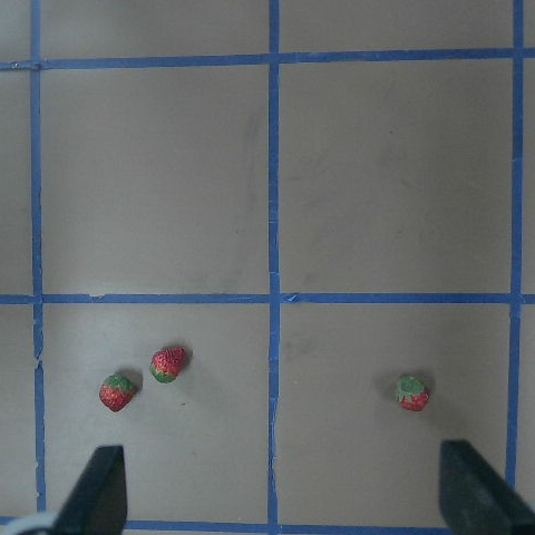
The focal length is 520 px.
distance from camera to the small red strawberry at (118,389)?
The camera sees the small red strawberry at (118,389) at a depth of 0.507 meters.
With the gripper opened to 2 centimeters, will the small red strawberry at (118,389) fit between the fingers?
no
